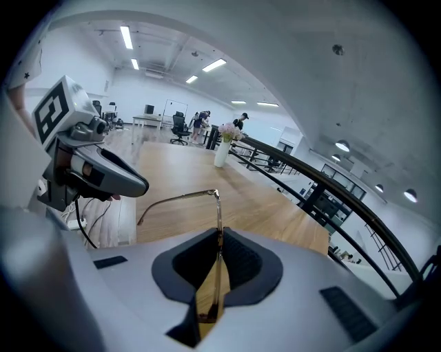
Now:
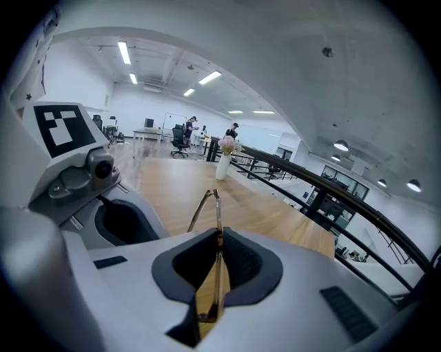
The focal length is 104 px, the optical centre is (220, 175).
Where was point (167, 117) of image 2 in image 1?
[168, 104]
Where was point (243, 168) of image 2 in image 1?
[243, 159]
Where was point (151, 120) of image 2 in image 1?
[152, 107]
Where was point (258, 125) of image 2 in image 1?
[260, 117]
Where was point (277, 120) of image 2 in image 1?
[280, 114]
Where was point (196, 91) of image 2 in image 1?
[199, 78]
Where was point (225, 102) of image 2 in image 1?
[229, 92]
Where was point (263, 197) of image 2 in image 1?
[260, 187]
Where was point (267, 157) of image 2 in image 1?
[267, 148]
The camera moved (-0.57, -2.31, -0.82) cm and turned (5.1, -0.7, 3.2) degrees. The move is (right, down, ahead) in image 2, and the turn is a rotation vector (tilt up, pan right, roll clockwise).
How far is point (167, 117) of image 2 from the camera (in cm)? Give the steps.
Same point in image 1: (168, 104)
Lens distortion: too large to triangulate
Depth by eye ≈ 477.9 cm
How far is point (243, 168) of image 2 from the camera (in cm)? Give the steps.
Same point in image 1: (243, 159)
Lens distortion: small
Corrected for the turn = (243, 159) rotated by (-5.1, 0.7, -3.2) degrees = (243, 167)
Disparity in y = 167 − 168 = -1 px, too small to triangulate
Depth by eye ≈ 110.5 cm
